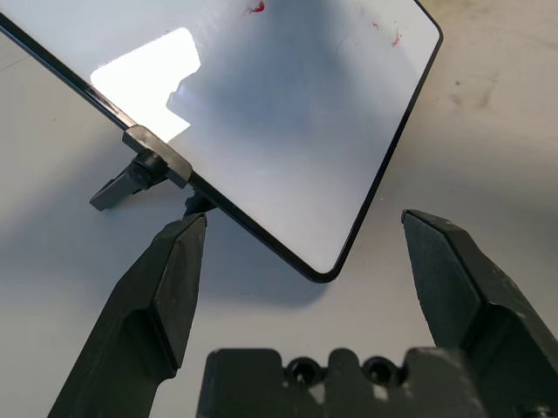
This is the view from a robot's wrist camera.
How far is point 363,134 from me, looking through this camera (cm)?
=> It's about 12.1 cm away.
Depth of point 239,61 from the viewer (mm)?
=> It's roughly 97 mm from the lens.
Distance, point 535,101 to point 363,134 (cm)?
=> Straight line: 8.1 cm.
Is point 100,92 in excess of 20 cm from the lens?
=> No
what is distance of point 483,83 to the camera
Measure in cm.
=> Roughly 15.1 cm from the viewpoint.
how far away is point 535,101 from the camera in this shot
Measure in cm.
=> Close to 14.1 cm.
